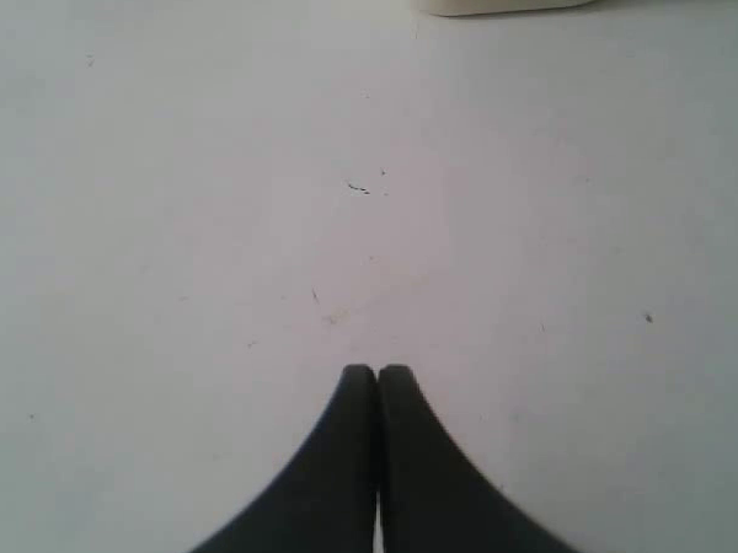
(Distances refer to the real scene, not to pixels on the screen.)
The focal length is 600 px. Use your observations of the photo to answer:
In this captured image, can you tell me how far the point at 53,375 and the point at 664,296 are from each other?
0.255 meters

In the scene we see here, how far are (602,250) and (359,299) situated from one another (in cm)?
10.7

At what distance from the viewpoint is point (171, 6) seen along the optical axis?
466mm

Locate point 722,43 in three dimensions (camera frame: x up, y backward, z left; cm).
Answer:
(13.3, -34.2, -20.1)

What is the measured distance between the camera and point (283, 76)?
0.384m

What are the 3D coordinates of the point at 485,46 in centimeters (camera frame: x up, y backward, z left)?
(14.4, -37.4, -7.3)

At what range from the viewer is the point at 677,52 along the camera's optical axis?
0.342 meters

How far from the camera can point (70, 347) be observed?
0.271 m

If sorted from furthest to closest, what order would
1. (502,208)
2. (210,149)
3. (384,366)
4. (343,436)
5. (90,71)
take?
(90,71) > (210,149) > (502,208) > (384,366) > (343,436)

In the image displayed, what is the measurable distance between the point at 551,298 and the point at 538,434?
60 millimetres

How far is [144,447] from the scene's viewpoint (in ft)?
0.771

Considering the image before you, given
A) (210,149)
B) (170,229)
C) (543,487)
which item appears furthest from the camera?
(210,149)

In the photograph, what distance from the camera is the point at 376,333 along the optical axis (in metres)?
0.252

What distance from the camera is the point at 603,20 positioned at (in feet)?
1.220

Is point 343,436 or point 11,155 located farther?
point 11,155

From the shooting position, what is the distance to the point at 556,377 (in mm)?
229

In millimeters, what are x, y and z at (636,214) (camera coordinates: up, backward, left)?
(28, -273, -120)

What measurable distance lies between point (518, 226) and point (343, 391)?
0.194m

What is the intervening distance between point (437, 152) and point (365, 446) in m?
0.250

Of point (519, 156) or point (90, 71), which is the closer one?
point (519, 156)

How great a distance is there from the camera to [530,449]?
21.4 centimetres

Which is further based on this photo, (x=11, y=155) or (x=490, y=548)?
(x=11, y=155)

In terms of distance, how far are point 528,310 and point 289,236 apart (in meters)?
0.118
